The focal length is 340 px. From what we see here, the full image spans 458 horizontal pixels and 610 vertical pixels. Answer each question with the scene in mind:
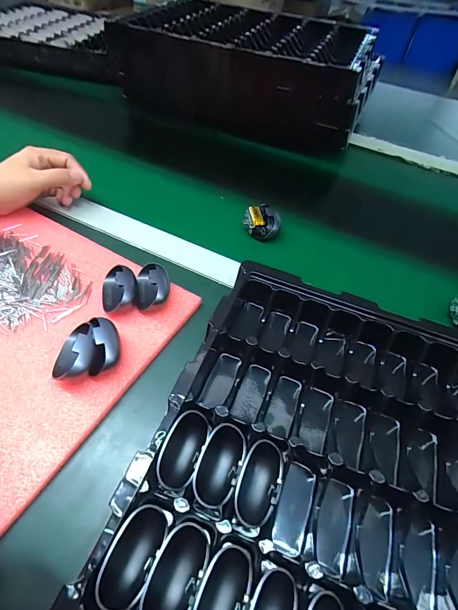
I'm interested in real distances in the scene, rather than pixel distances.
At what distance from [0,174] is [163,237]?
198 millimetres

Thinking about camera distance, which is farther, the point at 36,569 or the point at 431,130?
the point at 431,130

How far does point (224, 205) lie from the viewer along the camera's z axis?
1.745 ft

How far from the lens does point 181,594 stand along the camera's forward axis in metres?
0.212

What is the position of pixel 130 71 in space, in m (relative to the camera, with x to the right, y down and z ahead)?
(-0.206, -0.488, 0.703)

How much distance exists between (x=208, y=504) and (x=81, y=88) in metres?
0.845

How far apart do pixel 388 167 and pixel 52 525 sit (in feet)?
2.330

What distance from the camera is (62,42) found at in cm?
77.4

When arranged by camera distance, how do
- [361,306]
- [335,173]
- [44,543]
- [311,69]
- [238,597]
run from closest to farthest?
[238,597] < [44,543] < [361,306] < [311,69] < [335,173]

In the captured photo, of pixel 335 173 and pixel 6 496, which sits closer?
pixel 6 496

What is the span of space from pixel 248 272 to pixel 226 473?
19.3 cm

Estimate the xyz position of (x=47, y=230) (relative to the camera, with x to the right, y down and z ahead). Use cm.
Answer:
(-23.0, -9.4, 42.6)

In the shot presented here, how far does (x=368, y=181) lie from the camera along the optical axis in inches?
25.35

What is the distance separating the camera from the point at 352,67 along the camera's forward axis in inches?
21.87

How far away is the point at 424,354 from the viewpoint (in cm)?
33.3

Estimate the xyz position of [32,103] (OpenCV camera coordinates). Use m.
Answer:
(-0.456, -0.470, 0.783)

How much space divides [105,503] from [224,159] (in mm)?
665

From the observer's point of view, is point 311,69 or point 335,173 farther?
point 335,173

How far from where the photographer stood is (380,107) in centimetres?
75.6

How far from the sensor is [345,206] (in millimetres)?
721

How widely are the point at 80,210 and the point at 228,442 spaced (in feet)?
1.230

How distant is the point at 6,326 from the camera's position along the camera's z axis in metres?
0.335

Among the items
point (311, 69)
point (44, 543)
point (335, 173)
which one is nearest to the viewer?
point (44, 543)
